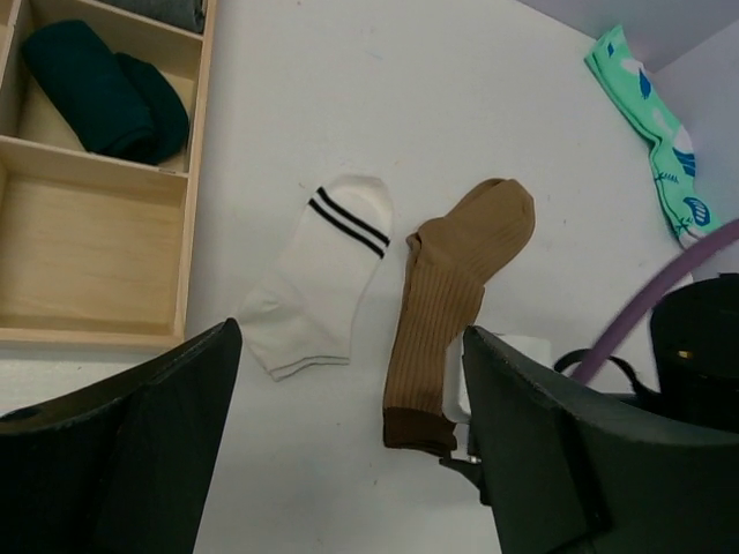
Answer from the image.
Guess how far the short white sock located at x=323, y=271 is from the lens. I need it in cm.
About 37.5cm.

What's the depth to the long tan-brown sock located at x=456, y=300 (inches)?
Estimated at 17.1in.

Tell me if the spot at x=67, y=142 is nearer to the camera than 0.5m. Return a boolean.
True

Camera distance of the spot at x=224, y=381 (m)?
The depth is 0.134m.

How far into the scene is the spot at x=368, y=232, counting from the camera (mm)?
Maybe 404mm.

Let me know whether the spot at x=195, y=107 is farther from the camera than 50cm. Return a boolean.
False

